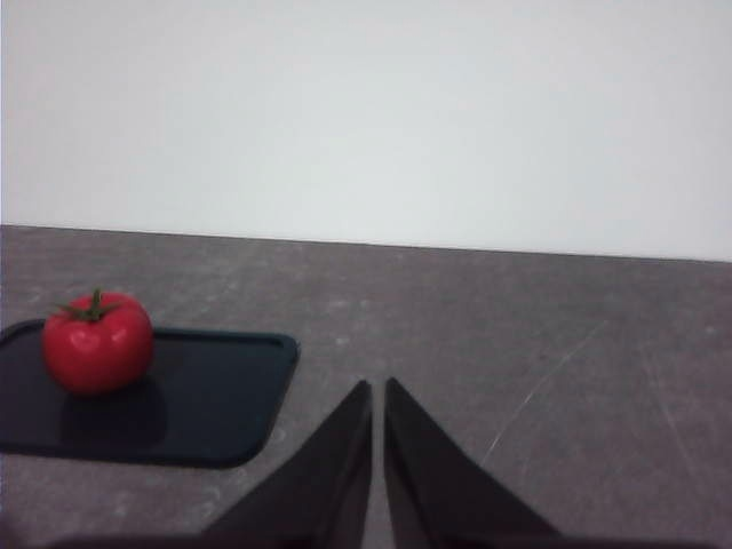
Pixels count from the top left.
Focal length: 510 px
Operator: How distant is the black tray seen at (216, 399) from the glossy red tomato seen at (97, 341)?
Robot: 9.3 cm
Operator: Is the black tray seen at (216, 399) or is the point at (53, 156) the farther one from the camera?
Robot: the point at (53, 156)
Operator: Using depth, how far is the point at (144, 233) from the point at (681, 518)?
Robot: 69.9 cm
Operator: How far off is the glossy red tomato seen at (97, 341) from whoever took this picture?
Robot: 36.1 cm
Operator: what is distance of the point at (662, 125) to the camera
Robot: 64.0 cm
Operator: What depth would a depth sensor at the camera report for the point at (259, 462)?
Robot: 33.9 cm
